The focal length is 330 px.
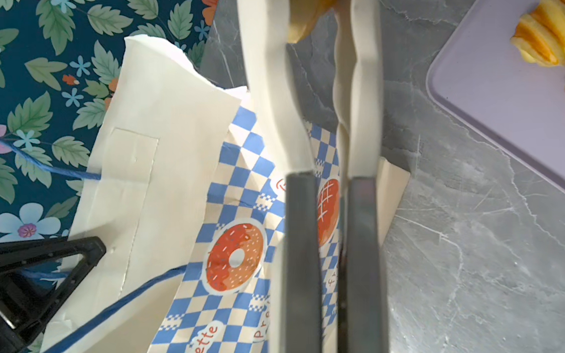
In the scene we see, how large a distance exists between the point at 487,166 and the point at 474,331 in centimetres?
16.6

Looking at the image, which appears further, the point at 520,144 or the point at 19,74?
the point at 19,74

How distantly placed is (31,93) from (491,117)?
0.681 metres

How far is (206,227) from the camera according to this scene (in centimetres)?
21.0

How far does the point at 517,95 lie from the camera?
12.89 inches

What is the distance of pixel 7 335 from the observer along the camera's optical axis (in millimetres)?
258

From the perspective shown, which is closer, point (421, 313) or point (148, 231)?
point (148, 231)

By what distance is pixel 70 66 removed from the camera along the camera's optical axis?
2.062 feet

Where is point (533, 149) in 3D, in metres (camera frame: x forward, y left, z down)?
(0.311, -0.258, -0.026)

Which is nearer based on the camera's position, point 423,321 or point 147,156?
point 147,156

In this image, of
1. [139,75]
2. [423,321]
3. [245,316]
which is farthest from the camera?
[423,321]

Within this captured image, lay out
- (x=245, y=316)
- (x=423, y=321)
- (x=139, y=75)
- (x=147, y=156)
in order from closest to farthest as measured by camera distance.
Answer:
(x=245, y=316), (x=139, y=75), (x=147, y=156), (x=423, y=321)

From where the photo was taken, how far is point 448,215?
357mm

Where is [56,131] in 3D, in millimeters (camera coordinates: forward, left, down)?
(639, 382, -70)

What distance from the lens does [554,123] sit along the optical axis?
0.302 m

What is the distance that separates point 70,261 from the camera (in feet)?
0.997

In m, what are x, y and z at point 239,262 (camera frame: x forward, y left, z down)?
(0.235, 0.027, 0.056)

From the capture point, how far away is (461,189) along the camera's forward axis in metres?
0.353

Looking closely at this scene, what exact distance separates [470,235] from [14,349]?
0.404m

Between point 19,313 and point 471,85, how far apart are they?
0.455m

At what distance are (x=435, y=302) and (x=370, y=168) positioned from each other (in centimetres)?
34.3

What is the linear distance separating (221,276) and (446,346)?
0.884 feet

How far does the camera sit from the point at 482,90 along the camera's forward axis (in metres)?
0.351
